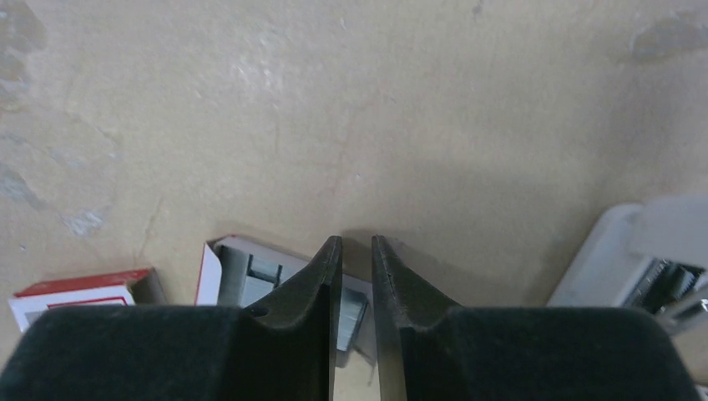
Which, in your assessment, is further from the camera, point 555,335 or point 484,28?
point 484,28

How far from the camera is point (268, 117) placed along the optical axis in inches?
5.62

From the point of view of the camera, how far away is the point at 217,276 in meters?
0.148

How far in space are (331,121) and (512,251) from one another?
0.089m

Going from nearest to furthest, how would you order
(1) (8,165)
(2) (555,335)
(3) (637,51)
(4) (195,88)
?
1. (2) (555,335)
2. (3) (637,51)
3. (4) (195,88)
4. (1) (8,165)

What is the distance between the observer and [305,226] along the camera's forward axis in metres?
0.155

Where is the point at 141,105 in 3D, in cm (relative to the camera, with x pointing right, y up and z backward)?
(-9.0, 4.2, -14.8)

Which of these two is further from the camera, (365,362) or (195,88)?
(365,362)

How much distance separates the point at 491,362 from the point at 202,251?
6.23 inches

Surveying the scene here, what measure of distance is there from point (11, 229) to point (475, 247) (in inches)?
8.64

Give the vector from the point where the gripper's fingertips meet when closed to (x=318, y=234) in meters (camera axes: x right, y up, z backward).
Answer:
(-0.016, 0.003, -0.006)

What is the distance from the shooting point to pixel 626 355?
0.103ft

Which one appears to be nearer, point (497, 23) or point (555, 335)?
point (555, 335)

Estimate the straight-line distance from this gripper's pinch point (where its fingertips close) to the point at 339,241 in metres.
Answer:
0.015

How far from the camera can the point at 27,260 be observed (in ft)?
0.590

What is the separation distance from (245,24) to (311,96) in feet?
0.115

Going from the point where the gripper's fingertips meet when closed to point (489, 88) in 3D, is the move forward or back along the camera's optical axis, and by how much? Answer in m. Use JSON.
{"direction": "back", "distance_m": 0.020}

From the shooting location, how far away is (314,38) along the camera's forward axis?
0.132 m

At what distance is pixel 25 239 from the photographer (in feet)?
0.577

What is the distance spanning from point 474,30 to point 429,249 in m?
0.084

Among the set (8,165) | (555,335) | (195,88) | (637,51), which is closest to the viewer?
(555,335)

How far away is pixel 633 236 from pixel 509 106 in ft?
0.196

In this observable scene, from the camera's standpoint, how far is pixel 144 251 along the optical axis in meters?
0.169

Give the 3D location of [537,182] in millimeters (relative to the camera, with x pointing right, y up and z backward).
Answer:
(67, 9, -137)

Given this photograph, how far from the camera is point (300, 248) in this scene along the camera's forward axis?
158 millimetres

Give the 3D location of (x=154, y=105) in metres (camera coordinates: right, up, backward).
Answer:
(-0.085, 0.041, -0.147)

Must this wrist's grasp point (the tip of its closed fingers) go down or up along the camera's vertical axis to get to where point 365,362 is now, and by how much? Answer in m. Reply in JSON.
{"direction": "down", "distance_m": 0.059}
